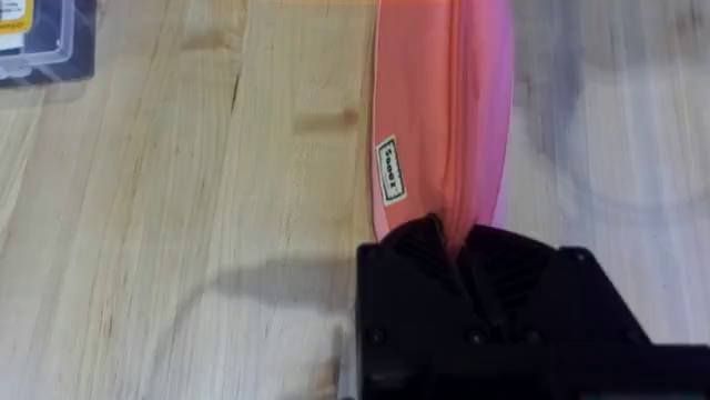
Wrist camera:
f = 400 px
d(the surface at (18,340), the surface at (580,152)) (millimetres) ... 387
the surface at (17,108) depth value (millimetres) ... 293
further back: the surface at (424,321) or the surface at (580,152) ... surface at (580,152)
estimated depth of the surface at (292,335) (millimetres) ... 250
the surface at (264,45) range from camera (millimetres) ... 303
the surface at (424,321) to the surface at (516,178) straight line (millimetres) ... 181
the surface at (292,335) to the surface at (264,45) straight line (millimetres) ... 209
the surface at (516,178) depth estimate (millimetres) ... 275
